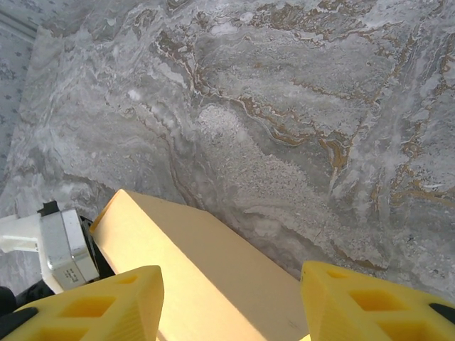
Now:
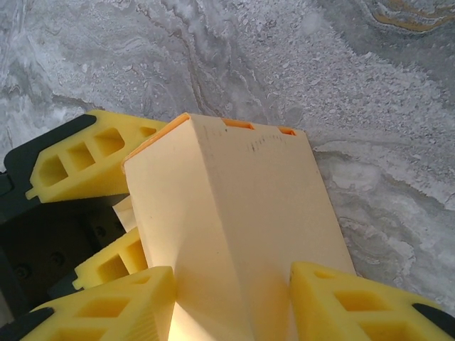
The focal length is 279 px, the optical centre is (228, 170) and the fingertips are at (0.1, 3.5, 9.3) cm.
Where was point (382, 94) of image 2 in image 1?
[279, 177]
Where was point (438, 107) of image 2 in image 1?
[305, 185]
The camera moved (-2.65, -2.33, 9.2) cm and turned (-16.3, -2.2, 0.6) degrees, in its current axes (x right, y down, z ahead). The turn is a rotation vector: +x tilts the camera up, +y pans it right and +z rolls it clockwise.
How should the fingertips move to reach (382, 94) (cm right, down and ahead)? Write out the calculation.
In image 1: (279, 177)
Lens distortion: small
Without the rotation = (279, 177) rotated by (16.3, 2.2, -0.6) degrees = (292, 95)
Parallax in x = 292 − 382 = -90 px
Pixels from centre = 292 − 228 = 64 px
Depth = (focal length × move right − pixels from centre × move ahead) / parallax = (279 × (-2.65) − 64 × 9.2) / (-90) = (-739.35 − 588.8) / (-90) = -1328.15 / (-90) = 14.8 cm
Right of the camera = (x − centre x) × depth / focal length = (382 − 228) × 14.8 / 279 = 8.2 cm
Down from the camera = (y − centre y) × depth / focal length = (94 − 170) × 14.8 / 279 = -4.0 cm
From the fingertips = (right, down, depth) − fingertips = (8.2, -4.0, 14.8) − (0.1, 3.5, 9.3) = (8.1, -7.5, 5.5) cm
Between the fingers? no
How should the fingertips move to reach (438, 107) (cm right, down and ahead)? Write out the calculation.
In image 1: (305, 185)
Lens distortion: small
Without the rotation = (305, 185) rotated by (16.3, 2.2, -0.6) degrees = (319, 103)
Parallax in x = 319 − 438 = -119 px
Pixels from centre = 319 − 228 = 91 px
Depth = (focal length × move right − pixels from centre × move ahead) / parallax = (279 × (-2.65) − 91 × 9.2) / (-119) = (-739.35 − 837.2) / (-119) = -1576.55 / (-119) = 13.2 cm
Right of the camera ≈ 10.1 cm
Down from the camera ≈ -3.1 cm
From the fingertips = (right, down, depth) − fingertips = (10.1, -3.1, 13.2) − (0.1, 3.5, 9.3) = (10.0, -6.6, 3.9) cm
Between the fingers? no
